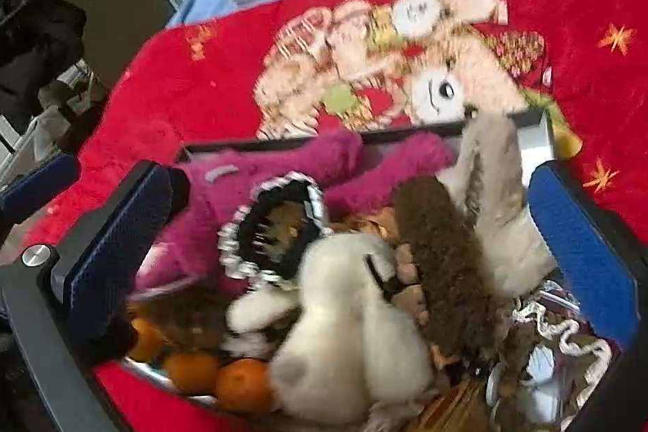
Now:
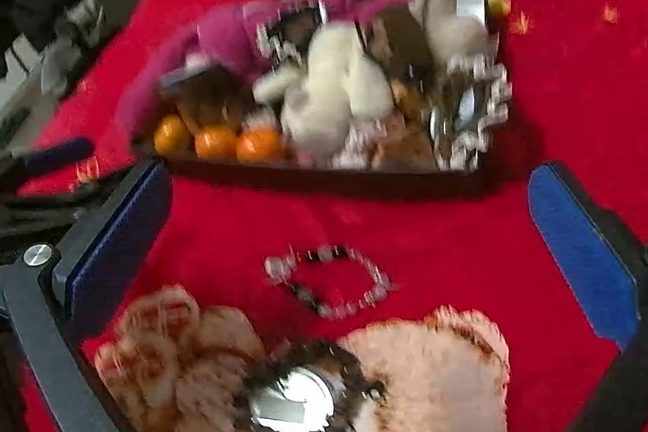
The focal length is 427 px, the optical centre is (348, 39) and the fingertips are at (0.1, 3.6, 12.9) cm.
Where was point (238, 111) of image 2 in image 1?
[215, 331]
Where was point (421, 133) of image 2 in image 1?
[474, 397]
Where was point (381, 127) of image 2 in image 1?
[414, 406]
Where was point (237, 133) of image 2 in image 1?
[215, 361]
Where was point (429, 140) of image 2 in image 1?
[485, 408]
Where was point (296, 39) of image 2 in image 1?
[283, 239]
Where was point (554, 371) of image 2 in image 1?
out of view
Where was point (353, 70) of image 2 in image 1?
[369, 325]
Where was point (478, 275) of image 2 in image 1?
out of view
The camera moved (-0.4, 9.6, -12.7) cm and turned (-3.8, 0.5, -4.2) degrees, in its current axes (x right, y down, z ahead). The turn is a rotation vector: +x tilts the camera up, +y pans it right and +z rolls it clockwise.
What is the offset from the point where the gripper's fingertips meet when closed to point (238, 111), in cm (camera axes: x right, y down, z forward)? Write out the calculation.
Match in image 1: (215, 331)
Lens distortion: too large to triangulate
Estimated depth ~ 35.1 cm
Right of the camera ~ -9.4 cm
Down from the camera ~ 6.1 cm
Offset = (right, down, depth) - fingertips = (-9.4, 6.1, 35.1) - (0.1, 3.6, 12.9) = (-9.5, 2.5, 22.2) cm
Between the fingers? no
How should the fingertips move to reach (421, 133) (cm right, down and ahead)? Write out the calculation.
Match in image 1: (474, 397)
Lens distortion: too large to triangulate
Estimated depth ~ 26.9 cm
Right of the camera ~ 4.7 cm
Down from the camera ~ 6.1 cm
Offset = (right, down, depth) - fingertips = (4.7, 6.1, 26.9) - (0.1, 3.6, 12.9) = (4.6, 2.5, 14.0) cm
Between the fingers? no
